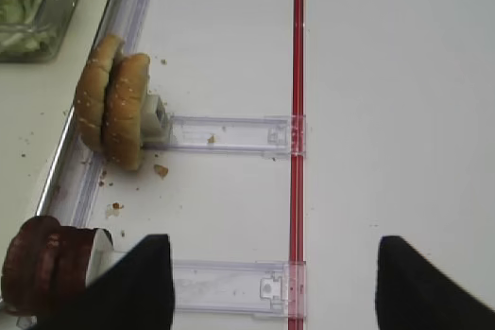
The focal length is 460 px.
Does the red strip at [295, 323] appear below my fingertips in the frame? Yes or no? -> Yes
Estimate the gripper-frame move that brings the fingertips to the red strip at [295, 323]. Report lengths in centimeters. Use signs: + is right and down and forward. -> (1.4, 15.4, 14.7)
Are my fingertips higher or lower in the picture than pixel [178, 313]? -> Higher
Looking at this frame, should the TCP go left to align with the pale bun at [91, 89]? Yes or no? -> Yes
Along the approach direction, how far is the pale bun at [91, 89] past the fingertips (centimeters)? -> 20.8
